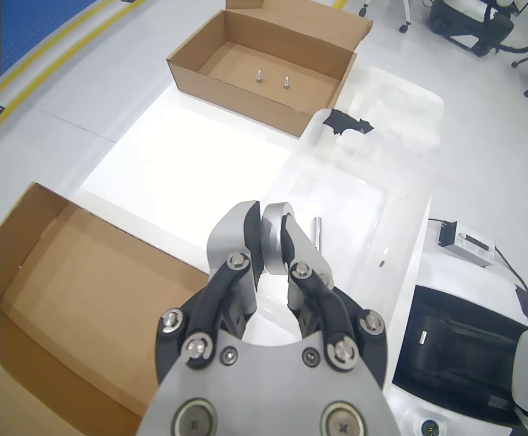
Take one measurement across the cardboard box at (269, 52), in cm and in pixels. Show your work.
Physical size ≈ 32.9 cm
Opposite edges: (202, 26), (343, 82)
Size in pixels = sqrt((343 - 202)^2 + (82 - 26)^2) = 152 px
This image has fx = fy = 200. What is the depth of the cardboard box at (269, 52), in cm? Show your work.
Depth = focal length * physical size / size in pixels = 200 * 32.9 / 152 = 43.3 cm
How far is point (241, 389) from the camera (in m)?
0.053
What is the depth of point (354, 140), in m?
0.395
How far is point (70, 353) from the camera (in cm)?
25.8
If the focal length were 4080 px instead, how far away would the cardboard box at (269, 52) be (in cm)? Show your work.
Depth = focal length * physical size / size in pixels = 4080 * 32.9 / 152 = 883.1 cm
